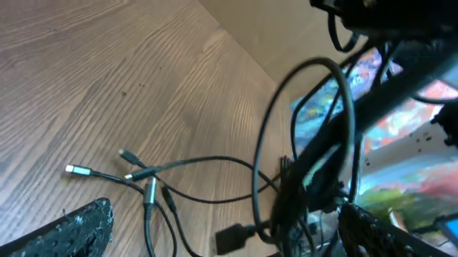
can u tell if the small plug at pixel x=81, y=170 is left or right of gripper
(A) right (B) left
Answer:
(B)
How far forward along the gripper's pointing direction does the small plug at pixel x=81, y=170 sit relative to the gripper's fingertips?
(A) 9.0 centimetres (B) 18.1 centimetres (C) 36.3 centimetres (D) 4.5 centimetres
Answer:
(B)
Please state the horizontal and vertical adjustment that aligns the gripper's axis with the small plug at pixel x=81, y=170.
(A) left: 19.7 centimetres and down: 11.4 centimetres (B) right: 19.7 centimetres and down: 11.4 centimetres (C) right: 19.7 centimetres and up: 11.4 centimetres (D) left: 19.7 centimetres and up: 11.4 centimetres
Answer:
(A)
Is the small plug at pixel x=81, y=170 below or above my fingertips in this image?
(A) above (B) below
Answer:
(A)
